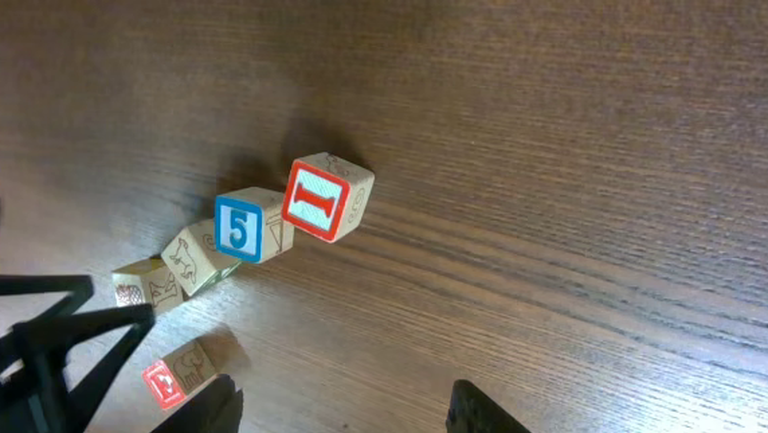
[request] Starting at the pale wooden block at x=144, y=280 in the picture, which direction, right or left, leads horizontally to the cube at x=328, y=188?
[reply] Right.
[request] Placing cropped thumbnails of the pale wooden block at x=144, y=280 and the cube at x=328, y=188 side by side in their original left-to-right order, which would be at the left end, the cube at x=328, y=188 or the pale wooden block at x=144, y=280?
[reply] The pale wooden block.
